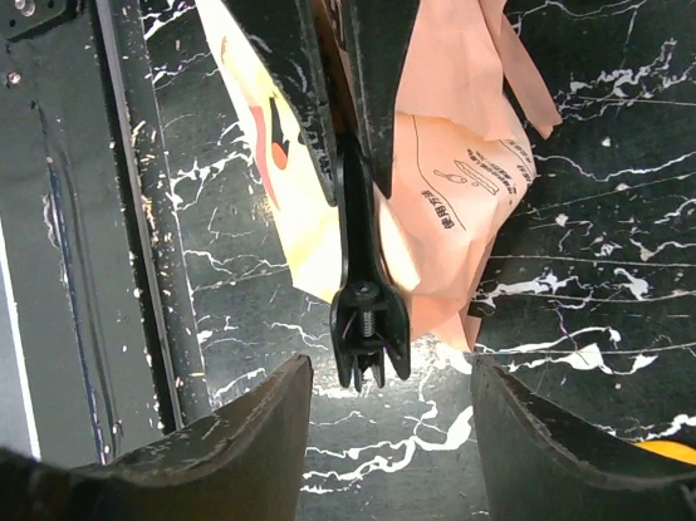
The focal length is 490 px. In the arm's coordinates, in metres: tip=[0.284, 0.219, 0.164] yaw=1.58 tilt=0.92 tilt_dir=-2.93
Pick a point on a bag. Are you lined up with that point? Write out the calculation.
Bag: at (462, 170)
Spot straight below the gripper: (401, 367)
Offset right in the image: about 0.016 m
Offset up in the image: about 0.073 m
Image right, in the arm's axes = (cos(yaw), sin(yaw)) = (cos(1.58), sin(1.58)) = (-0.009, 1.000)
Image up, in the arm's axes = (-sin(yaw), cos(yaw)) = (-1.000, -0.009)
Move = offset right * image right + offset up * image up = 0.016 * (-0.009, 1.000) + 0.073 * (-1.000, -0.009) = (-0.073, 0.015) m
Goal = tip + move = (0.284, 0.219) + (-0.073, 0.015) = (0.211, 0.234) m
Distance to move = sqrt((-0.073)^2 + 0.015^2) = 0.075 m
Lined up (within 0.02 m)? 0.075 >= 0.02, so no
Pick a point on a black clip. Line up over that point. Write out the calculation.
Black clip: at (367, 310)
Spot straight below the gripper: (401, 367)
Offset right in the image: about -0.009 m
Offset up in the image: about 0.018 m
Image right, in the arm's axes = (cos(yaw), sin(yaw)) = (cos(1.58), sin(1.58)) = (-0.009, 1.000)
Image up, in the arm's axes = (-sin(yaw), cos(yaw)) = (-1.000, -0.009)
Move = offset right * image right + offset up * image up = -0.009 * (-0.009, 1.000) + 0.018 * (-1.000, -0.009) = (-0.018, -0.009) m
Goal = tip + move = (0.284, 0.219) + (-0.018, -0.009) = (0.266, 0.210) m
Distance to move = sqrt((-0.018)^2 + (-0.009)^2) = 0.02012 m
Lined up to begin with (within 0.02 m)? 0.02012 >= 0.02, so no
